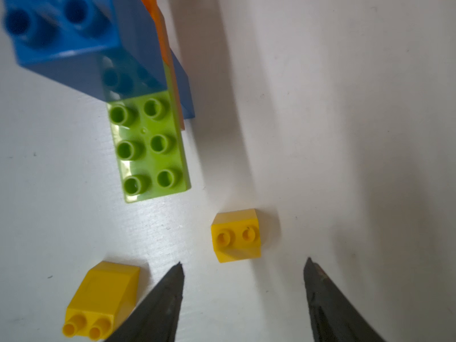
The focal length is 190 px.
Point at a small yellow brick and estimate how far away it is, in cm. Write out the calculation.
Pixel: (237, 235)
Edges: (212, 239), (260, 233)
Size in pixels = sqrt((260 - 212)^2 + (239 - 233)^2) = 48 px
Physical size: about 3.2 cm
Distance = focal length * physical size / size in pixels = 190 * 3.2 / 48 = 12.7 cm
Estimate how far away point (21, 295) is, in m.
0.152
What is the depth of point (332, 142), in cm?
15.9
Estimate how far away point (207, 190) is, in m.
0.156
